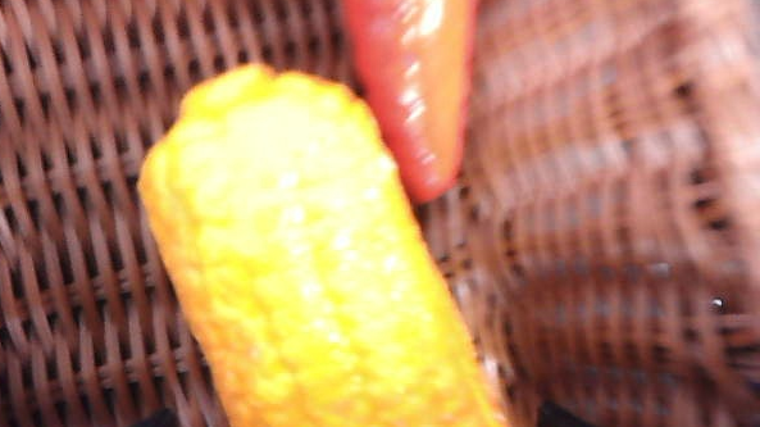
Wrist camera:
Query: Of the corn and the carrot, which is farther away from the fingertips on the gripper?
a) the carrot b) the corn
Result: a
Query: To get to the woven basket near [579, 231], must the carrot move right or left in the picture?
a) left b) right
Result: b
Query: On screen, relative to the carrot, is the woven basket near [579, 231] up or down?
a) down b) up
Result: a
